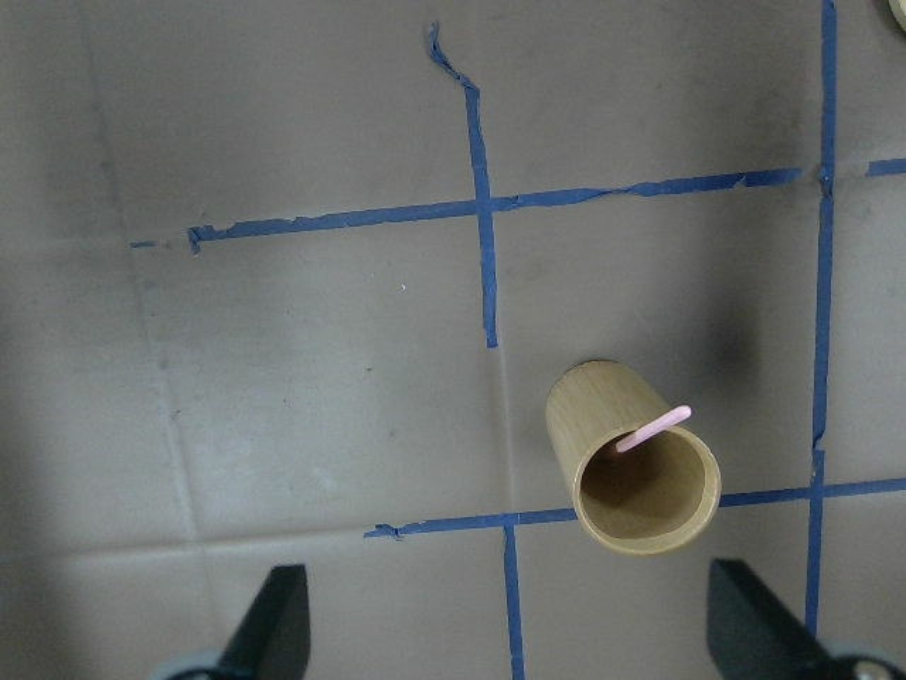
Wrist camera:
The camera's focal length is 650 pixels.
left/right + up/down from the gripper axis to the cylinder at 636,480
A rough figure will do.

right by 11 cm; down by 6 cm

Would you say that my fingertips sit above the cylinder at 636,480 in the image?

no

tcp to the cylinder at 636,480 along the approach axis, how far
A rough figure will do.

about 28 cm

